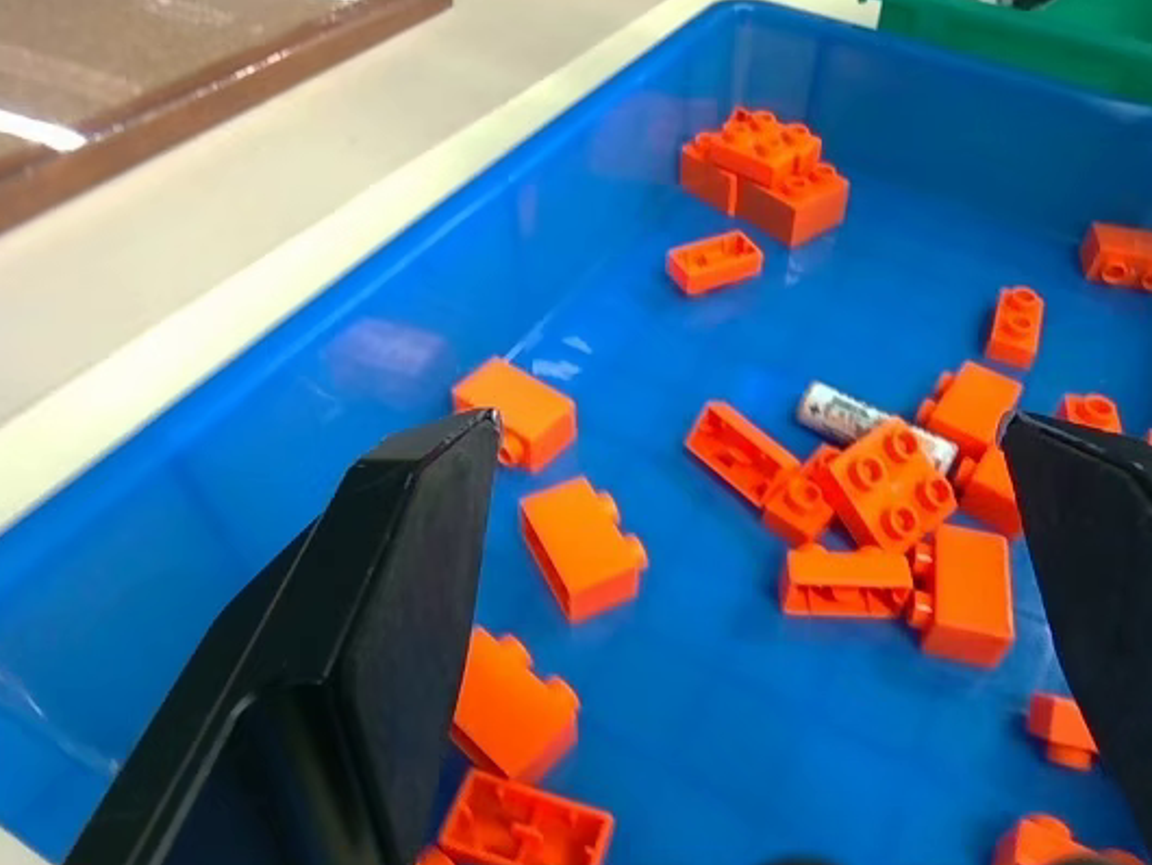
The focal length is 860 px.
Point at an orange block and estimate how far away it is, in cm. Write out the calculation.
Pixel: (592, 566)
Endpoints: (555, 487), (614, 605)
Apparent size = sqrt((614 - 555)^2 + (605 - 487)^2) = 132 px
Actual size ≈ 3.3 cm
Depth = focal length * actual size / apparent size = 860 * 3.3 / 132 = 21.5 cm
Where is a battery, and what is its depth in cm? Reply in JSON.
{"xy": [829, 414], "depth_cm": 25.4}
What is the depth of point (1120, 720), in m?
0.077
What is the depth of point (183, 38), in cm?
39.5
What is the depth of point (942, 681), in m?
0.207
